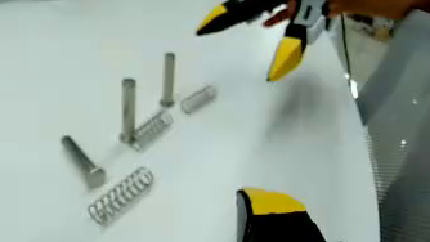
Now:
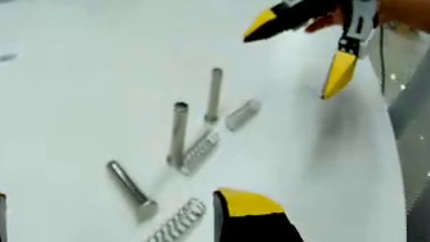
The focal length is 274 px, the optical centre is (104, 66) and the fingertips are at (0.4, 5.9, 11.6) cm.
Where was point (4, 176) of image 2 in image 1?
out of view
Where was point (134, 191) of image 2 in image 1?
[85, 162]
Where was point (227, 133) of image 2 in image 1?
[182, 115]
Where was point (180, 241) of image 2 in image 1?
[128, 208]
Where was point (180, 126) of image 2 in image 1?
[130, 103]
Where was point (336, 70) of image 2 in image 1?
[281, 53]
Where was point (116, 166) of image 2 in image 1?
[69, 141]
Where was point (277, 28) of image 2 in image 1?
[230, 22]
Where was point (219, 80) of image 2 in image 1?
[172, 65]
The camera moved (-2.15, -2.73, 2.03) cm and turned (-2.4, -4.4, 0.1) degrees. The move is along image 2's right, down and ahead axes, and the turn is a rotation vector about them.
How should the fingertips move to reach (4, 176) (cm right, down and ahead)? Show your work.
Same point in image 1: out of view, so can't triangulate
Estimated depth ≈ 21.6 cm
Right of the camera ≈ -8.8 cm
Down from the camera ≈ 9.7 cm
From the fingertips = (right, down, depth) - fingertips = (-8.8, 9.7, 21.6) - (0.4, 5.9, 11.6) = (-9.2, 3.8, 10.0) cm
Is that point where the fingertips would close? no
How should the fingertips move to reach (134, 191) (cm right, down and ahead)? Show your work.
Same point in image 1: (85, 162)
Lens distortion: too large to triangulate
Estimated depth ≈ 17.8 cm
Right of the camera ≈ 2.1 cm
Down from the camera ≈ 8.8 cm
From the fingertips = (right, down, depth) - fingertips = (2.1, 8.8, 17.8) - (0.4, 5.9, 11.6) = (1.7, 2.9, 6.2) cm
Is that point where the fingertips would close? no
